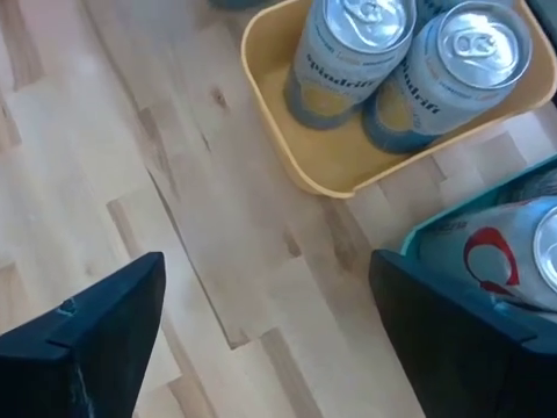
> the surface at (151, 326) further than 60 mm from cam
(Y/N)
Y
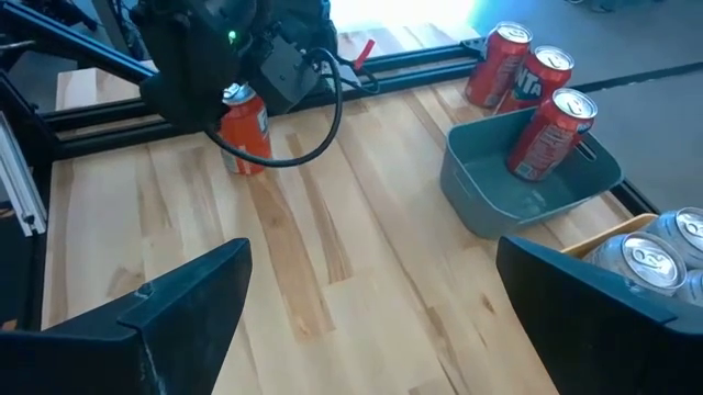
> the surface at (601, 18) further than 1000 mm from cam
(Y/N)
Y
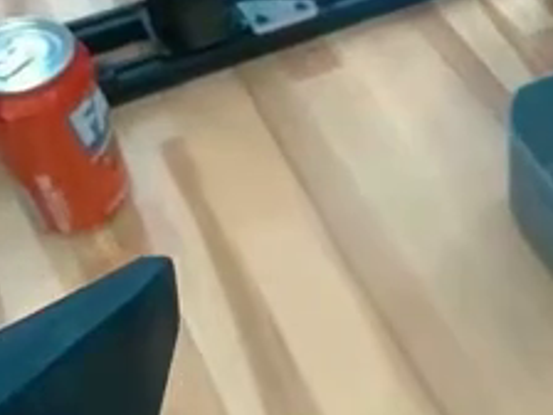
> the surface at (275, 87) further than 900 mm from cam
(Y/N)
N
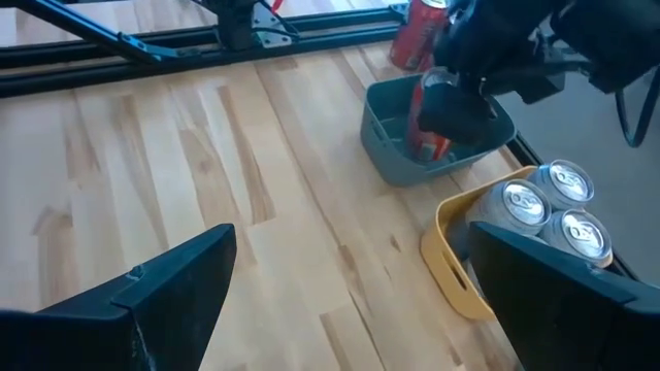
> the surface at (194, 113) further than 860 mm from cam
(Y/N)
N
